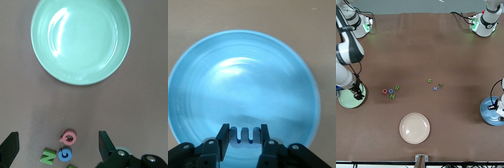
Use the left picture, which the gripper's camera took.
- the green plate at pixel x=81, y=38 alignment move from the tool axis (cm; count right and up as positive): (4.1, 14.2)
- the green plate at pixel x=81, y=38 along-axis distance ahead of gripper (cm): 14.1
